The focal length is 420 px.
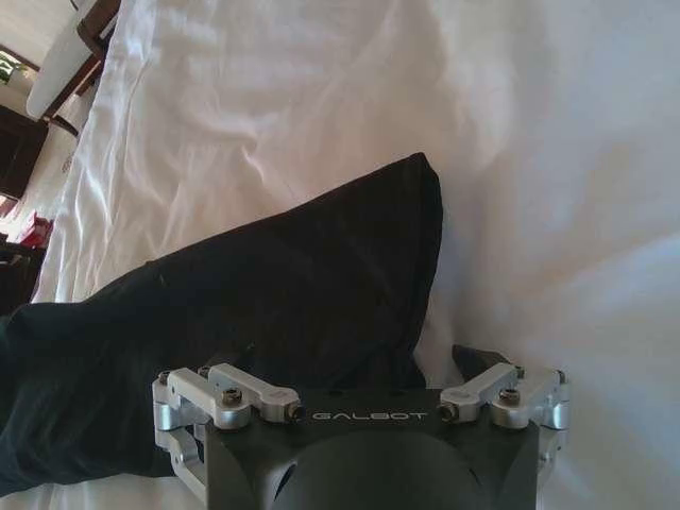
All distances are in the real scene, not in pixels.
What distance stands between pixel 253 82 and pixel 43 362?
0.311 meters

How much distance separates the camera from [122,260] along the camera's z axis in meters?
0.427

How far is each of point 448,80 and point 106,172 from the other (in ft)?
1.633

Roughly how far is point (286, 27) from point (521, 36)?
25.0cm

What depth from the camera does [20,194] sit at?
3952 mm

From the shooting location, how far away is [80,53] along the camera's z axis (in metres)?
2.928

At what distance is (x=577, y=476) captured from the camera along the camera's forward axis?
145mm

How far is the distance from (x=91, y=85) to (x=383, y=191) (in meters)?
4.231

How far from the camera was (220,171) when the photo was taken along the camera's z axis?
37.7 cm

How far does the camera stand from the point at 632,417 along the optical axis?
5.55 inches

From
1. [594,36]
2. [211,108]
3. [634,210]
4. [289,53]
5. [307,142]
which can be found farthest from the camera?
[211,108]

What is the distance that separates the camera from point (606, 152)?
0.566ft

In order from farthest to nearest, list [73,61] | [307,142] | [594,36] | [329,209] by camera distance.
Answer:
[73,61]
[307,142]
[329,209]
[594,36]

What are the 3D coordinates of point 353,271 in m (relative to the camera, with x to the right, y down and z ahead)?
(0.010, 0.007, 0.229)

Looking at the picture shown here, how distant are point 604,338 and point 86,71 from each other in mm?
3745

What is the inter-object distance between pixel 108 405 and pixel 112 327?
0.058m

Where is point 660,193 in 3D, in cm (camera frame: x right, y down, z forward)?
(12.2, -2.4, 15.5)

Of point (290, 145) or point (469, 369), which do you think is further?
point (290, 145)

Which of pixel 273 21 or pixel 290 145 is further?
pixel 273 21

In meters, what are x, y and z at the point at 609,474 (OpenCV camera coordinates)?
(0.093, 0.073, 0.140)

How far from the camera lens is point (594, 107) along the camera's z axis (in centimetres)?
18.0

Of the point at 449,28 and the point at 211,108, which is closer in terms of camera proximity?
the point at 449,28

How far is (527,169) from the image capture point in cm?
19.5
